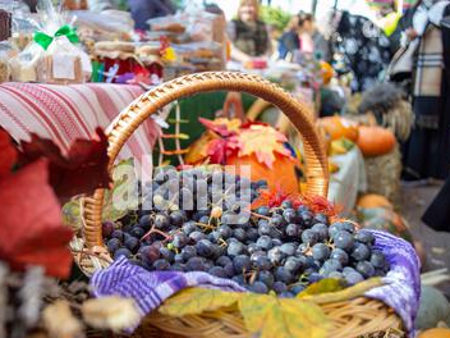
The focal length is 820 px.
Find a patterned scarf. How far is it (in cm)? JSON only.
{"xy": [428, 78], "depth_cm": 375.0}
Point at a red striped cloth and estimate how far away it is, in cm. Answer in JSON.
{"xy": [63, 112], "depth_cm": 144.8}
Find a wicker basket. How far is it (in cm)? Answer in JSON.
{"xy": [225, 328], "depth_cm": 97.9}
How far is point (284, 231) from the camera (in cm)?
121.1
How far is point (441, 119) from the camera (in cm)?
391.1
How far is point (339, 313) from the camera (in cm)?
98.7
